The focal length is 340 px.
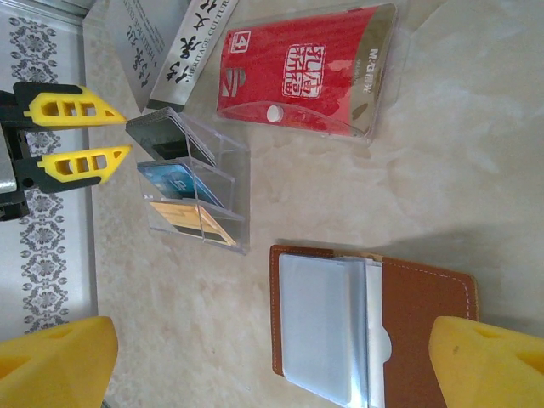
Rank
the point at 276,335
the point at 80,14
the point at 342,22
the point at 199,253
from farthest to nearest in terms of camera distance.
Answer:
the point at 80,14 → the point at 199,253 → the point at 276,335 → the point at 342,22

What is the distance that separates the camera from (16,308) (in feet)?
1.918

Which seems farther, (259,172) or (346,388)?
(259,172)

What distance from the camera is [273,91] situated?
0.255m

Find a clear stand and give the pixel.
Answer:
(229, 183)

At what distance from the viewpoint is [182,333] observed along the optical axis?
392 mm

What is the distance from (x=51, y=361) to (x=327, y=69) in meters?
0.213

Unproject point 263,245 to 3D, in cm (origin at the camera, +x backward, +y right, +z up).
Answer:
(-28.6, -0.8, -3.2)

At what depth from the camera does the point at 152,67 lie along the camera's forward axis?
13.12 inches

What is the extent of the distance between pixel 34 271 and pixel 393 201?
2.165 feet

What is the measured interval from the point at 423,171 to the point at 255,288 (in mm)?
174

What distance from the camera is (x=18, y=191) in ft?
0.718

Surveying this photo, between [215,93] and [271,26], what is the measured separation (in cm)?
9.1

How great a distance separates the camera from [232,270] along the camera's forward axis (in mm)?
318

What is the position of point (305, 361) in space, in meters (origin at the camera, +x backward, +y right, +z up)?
(-0.240, 0.024, -0.111)

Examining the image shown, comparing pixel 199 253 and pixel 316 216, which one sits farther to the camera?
pixel 199 253

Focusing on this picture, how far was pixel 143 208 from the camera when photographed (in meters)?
0.457

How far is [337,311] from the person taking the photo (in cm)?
22.0
